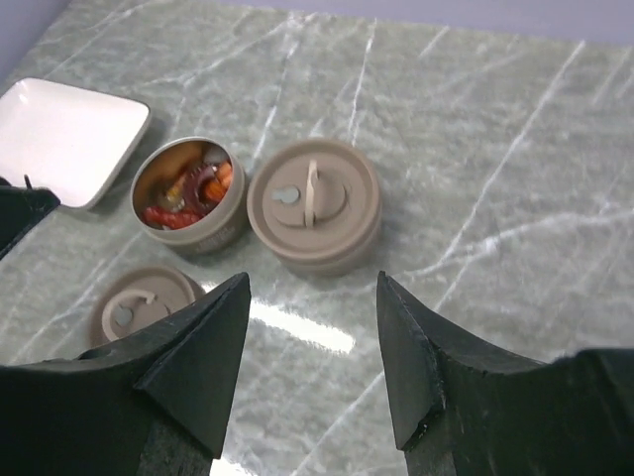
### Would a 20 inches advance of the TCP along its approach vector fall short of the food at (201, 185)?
no

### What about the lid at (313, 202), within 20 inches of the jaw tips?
yes

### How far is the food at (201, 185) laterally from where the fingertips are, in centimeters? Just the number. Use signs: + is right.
-12.0

